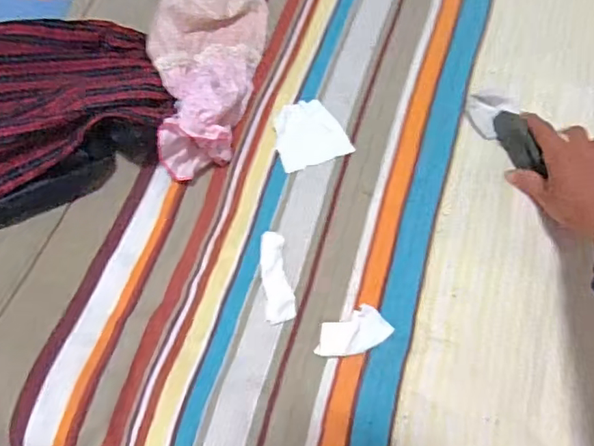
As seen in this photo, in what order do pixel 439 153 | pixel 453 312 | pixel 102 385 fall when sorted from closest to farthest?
1. pixel 102 385
2. pixel 453 312
3. pixel 439 153

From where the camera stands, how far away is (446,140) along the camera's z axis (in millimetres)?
569

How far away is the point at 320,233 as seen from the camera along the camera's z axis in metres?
0.530

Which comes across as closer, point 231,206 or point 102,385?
point 102,385

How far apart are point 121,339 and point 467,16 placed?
52.1 cm

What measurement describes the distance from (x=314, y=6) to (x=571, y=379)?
0.472 metres

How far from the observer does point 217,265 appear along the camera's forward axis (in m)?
0.520

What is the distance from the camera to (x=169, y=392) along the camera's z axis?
46.2cm

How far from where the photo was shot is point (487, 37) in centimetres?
62.2

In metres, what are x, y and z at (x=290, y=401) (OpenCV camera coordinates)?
(-0.005, 0.153, 0.464)

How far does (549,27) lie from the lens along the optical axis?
0.631m

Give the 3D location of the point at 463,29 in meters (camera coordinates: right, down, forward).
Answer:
(0.194, -0.225, 0.623)

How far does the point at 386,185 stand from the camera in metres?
0.546

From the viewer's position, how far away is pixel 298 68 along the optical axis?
1.940 feet

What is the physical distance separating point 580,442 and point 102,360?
420 millimetres

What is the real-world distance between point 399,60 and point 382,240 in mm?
216

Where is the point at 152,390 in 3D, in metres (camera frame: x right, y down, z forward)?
(-0.125, 0.144, 0.462)

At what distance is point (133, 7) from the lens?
58.8cm

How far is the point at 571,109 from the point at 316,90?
283mm

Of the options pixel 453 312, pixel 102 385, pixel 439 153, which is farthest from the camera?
pixel 439 153

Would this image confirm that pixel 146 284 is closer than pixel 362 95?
Yes

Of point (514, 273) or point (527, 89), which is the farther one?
point (527, 89)
